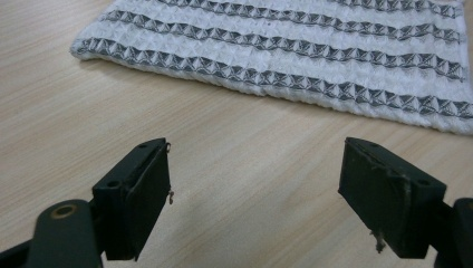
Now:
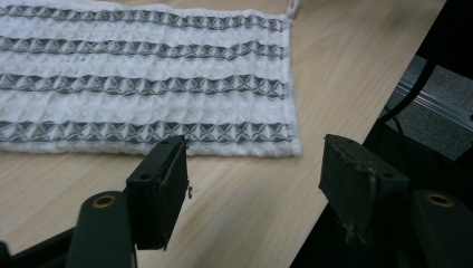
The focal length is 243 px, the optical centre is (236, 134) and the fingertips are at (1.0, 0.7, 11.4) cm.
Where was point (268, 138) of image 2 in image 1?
[455, 114]
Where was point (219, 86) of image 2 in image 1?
[396, 61]
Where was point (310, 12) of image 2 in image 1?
out of view
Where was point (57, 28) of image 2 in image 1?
out of view
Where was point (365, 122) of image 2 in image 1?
out of view
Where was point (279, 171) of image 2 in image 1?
[460, 147]
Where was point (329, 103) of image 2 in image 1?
out of view
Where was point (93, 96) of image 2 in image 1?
[284, 54]
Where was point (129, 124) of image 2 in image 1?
[323, 80]
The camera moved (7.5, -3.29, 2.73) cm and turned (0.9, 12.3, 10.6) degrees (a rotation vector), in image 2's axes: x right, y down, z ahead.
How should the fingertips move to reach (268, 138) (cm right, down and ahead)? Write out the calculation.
Match in image 1: (455, 114)
Lens distortion: small
With the camera's turn undone = (455, 114) rotated by (-0.9, -12.3, -10.6) degrees = (369, 91)
Parallax in x = 369 − 268 = 101 px
Pixels from centre = 369 − 236 = 133 px
Depth = (focal length × move right − pixels from centre × move ahead) / parallax = (243 × 7.5 − 133 × 2.73) / 101 = (1822.5 − 363.09) / 101 = 1459.41 / 101 = 14.4 cm
Right of the camera = (x − centre x) × depth / focal length = (268 − 236) × 14.4 / 243 = 1.9 cm
Down from the camera = (y − centre y) × depth / focal length = (138 − 134) × 14.4 / 243 = 0.2 cm
Offset = (right, down, depth) − fingertips = (1.9, 0.2, 14.4) − (1.0, 0.7, 11.4) = (0.9, -0.5, 3.0) cm
Between the fingers? no
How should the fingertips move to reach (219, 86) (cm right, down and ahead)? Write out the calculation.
Match in image 1: (396, 61)
Lens distortion: small
With the camera's turn undone = (396, 61) rotated by (-0.9, -12.3, -10.6) degrees = (316, 51)
Parallax in x = 316 − 219 = 97 px
Pixels from centre = 316 − 236 = 80 px
Depth = (focal length × move right − pixels from centre × move ahead) / parallax = (243 × 7.5 − 80 × 2.73) / 97 = (1822.5 − 218.4) / 97 = 1604.1 / 97 = 16.5 cm
Right of the camera = (x − centre x) × depth / focal length = (219 − 236) × 16.5 / 243 = -1.2 cm
Down from the camera = (y − centre y) × depth / focal length = (86 − 134) × 16.5 / 243 = -3.3 cm
Offset = (right, down, depth) − fingertips = (-1.2, -3.3, 16.5) − (1.0, 0.7, 11.4) = (-2.2, -4.0, 5.1) cm
Between the fingers? no
